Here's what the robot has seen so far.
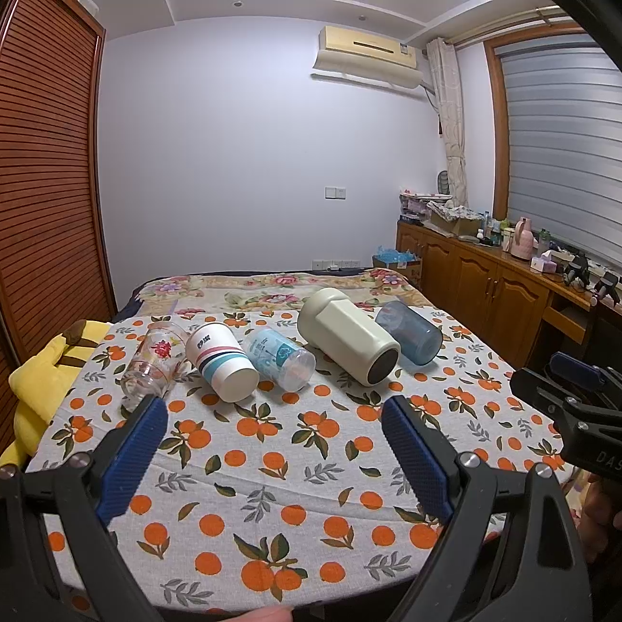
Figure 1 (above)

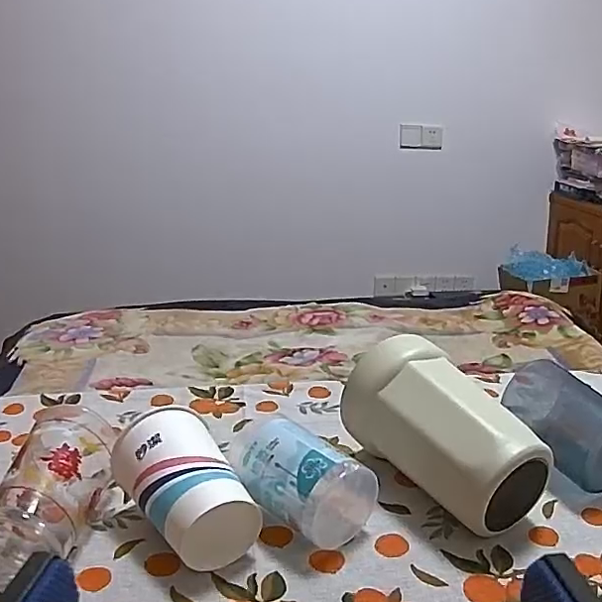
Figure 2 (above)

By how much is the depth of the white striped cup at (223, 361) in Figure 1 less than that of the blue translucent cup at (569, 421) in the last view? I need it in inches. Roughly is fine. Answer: 3
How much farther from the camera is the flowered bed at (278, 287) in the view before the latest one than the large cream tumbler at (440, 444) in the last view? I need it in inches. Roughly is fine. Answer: 42
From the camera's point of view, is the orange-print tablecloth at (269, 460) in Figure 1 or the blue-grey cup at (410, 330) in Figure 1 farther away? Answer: blue-grey cup
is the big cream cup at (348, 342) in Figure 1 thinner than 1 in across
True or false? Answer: false
